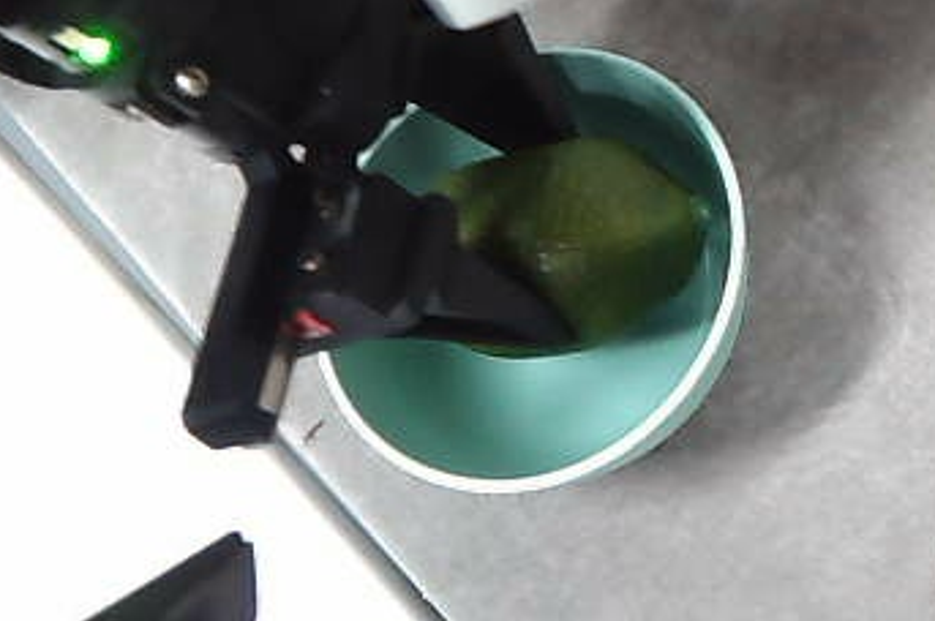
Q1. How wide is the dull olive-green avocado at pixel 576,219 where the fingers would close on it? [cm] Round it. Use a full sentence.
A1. A gripper closing on the dull olive-green avocado at pixel 576,219 needs an opening of about 5 cm.

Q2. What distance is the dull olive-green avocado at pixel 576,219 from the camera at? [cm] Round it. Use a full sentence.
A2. The scene depth at the dull olive-green avocado at pixel 576,219 is 29 cm.

